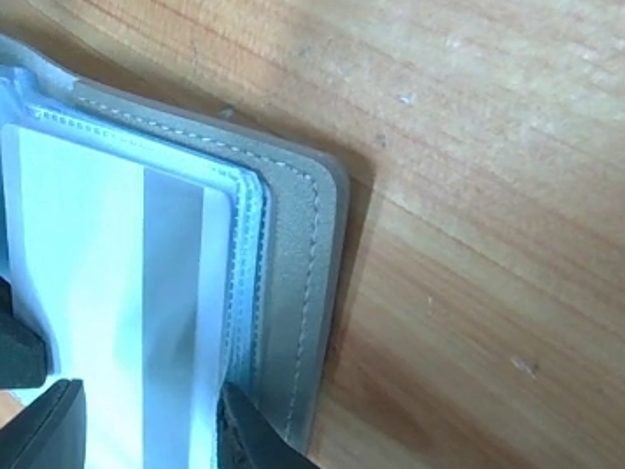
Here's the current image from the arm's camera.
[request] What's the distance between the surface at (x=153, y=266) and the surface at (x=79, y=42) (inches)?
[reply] 2.0 inches
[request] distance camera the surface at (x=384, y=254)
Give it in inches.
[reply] 4.8 inches
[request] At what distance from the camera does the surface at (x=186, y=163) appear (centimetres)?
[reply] 13.0 centimetres
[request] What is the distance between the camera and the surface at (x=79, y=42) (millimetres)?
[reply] 155 millimetres
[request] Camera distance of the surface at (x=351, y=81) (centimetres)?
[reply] 11.7 centimetres
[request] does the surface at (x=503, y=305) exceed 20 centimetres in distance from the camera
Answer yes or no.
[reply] No
